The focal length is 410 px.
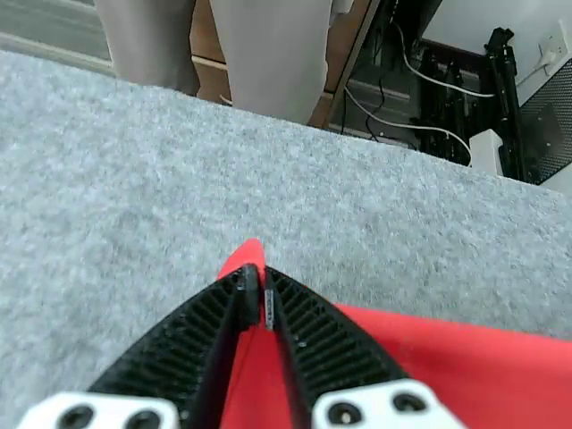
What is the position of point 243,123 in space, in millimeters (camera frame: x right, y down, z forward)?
(-22, -58, 272)

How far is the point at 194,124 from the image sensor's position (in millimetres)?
266

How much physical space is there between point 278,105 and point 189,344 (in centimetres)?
49.2

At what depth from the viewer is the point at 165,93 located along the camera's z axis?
274 mm

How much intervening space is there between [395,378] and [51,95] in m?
0.266

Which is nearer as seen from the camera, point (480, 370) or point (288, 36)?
point (480, 370)

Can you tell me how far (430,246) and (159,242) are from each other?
0.526 ft

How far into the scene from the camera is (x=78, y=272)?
0.694 ft

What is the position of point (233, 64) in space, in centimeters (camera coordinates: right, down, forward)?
(-5.5, -18.7, 52.5)

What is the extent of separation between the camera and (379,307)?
8.93 inches

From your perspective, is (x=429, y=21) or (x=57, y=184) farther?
(x=429, y=21)

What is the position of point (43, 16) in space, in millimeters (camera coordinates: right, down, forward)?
(-659, -547, 1150)

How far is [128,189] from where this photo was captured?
0.778ft

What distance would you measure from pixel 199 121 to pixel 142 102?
40mm

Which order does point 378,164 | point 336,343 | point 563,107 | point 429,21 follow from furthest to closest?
point 429,21 > point 563,107 > point 378,164 > point 336,343

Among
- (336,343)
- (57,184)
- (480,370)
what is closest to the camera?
(336,343)

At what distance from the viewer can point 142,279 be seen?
215mm

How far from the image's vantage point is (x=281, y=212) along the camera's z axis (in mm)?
244

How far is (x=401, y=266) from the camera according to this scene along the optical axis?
9.42 inches

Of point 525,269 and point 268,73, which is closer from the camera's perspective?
point 525,269

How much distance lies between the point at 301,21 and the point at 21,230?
36.5 centimetres

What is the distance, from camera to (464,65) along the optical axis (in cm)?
110.7

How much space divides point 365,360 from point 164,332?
0.048m
